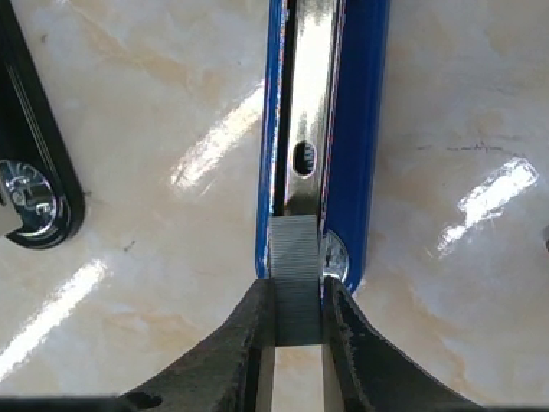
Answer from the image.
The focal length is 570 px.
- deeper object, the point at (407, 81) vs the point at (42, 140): the point at (42, 140)
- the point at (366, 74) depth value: 0.161 m
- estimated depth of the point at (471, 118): 0.167 m
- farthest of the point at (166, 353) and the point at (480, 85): the point at (166, 353)
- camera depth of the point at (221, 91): 0.183 m
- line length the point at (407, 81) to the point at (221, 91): 0.059 m
